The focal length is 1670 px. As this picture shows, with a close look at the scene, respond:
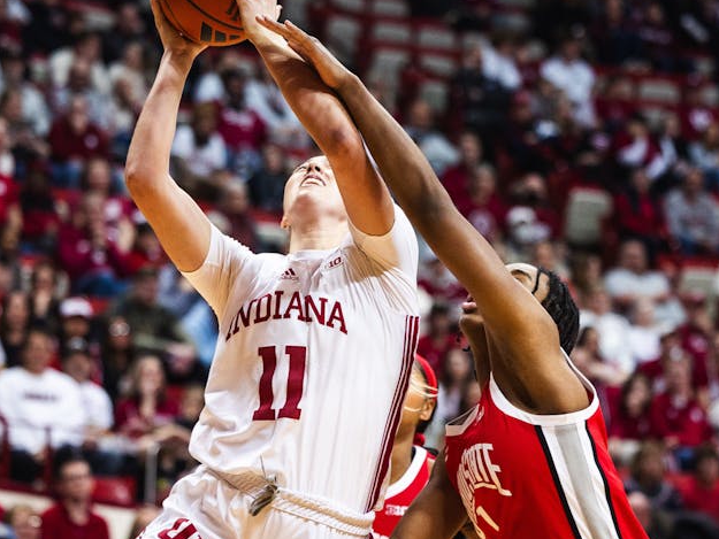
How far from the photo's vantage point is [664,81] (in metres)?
19.6

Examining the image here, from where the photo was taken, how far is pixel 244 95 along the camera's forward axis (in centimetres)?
1596

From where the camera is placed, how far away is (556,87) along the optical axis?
1818 centimetres

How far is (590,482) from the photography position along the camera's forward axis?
411cm

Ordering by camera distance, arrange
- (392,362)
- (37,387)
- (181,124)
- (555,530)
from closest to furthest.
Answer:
(555,530), (392,362), (37,387), (181,124)

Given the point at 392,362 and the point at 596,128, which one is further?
the point at 596,128

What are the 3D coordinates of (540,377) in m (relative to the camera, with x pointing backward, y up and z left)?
(-4.12, -0.27, -0.44)

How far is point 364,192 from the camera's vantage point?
4.63 meters

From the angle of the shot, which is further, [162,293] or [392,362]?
[162,293]

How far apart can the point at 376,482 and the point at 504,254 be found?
9838mm

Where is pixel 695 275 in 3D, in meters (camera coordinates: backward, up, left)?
(-16.26, -0.06, -3.26)

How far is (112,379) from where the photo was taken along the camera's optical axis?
11364 mm

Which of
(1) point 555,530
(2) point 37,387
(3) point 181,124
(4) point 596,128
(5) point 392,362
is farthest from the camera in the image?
(4) point 596,128

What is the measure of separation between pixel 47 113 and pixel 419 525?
10.4 metres

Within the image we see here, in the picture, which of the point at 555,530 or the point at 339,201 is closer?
the point at 555,530

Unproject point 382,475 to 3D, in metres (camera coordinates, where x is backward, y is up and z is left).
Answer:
(-4.92, -0.61, -0.07)

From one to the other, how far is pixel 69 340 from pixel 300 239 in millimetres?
6213

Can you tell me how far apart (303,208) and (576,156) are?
1235 centimetres

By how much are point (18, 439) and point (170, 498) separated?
19.3ft

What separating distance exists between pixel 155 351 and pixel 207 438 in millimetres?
6937

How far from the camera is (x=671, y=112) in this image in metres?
19.2

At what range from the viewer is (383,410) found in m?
4.84

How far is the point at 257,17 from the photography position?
4.66m
